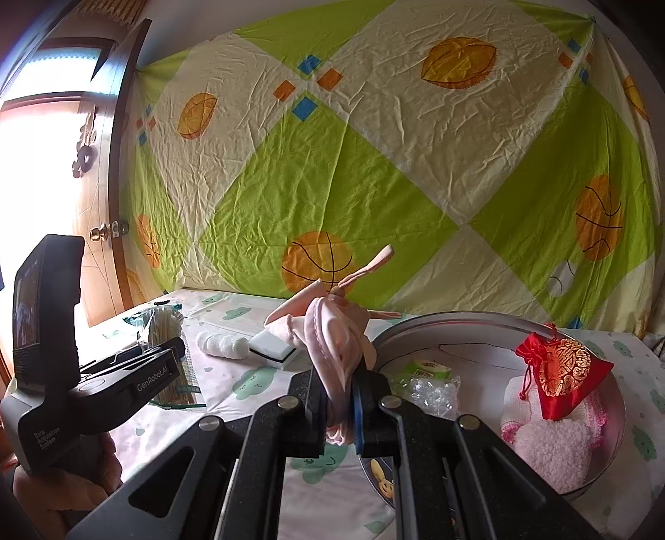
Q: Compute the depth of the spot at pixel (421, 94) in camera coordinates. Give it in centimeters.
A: about 30.0 cm
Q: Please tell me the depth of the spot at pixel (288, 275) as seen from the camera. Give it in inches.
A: about 19.0 in
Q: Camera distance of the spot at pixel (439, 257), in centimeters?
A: about 39.6 cm
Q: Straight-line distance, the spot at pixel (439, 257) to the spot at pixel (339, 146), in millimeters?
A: about 244 mm
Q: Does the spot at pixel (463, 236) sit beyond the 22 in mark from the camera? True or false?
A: false
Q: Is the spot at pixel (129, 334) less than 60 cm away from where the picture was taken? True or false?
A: true
